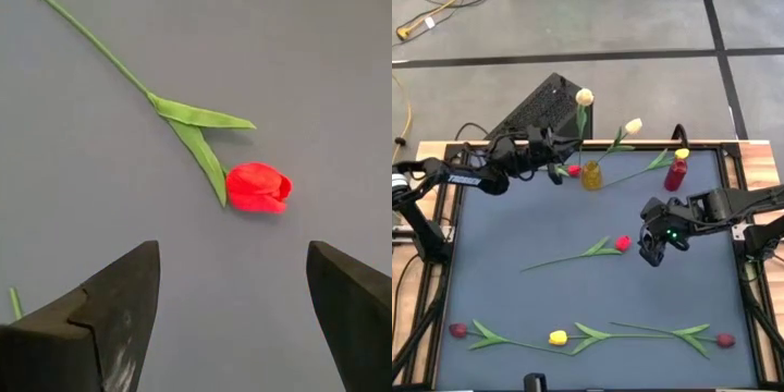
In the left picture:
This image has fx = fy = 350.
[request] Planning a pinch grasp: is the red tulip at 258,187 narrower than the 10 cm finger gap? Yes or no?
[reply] Yes
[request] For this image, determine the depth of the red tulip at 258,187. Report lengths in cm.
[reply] 24.4 cm
